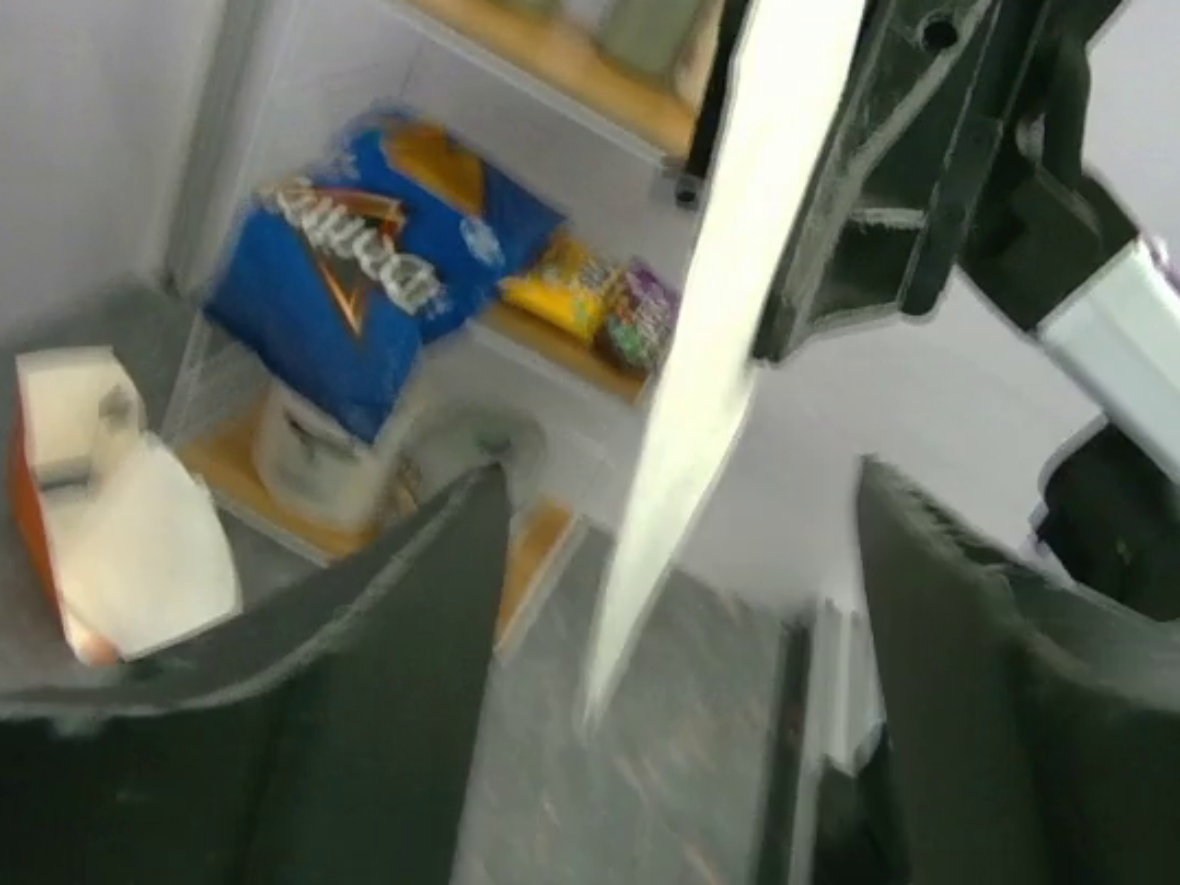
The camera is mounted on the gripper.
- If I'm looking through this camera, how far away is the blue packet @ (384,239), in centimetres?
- 60.6 cm or so.
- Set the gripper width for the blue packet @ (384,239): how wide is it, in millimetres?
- Maybe 146 mm.
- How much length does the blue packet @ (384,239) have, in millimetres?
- close to 208 mm
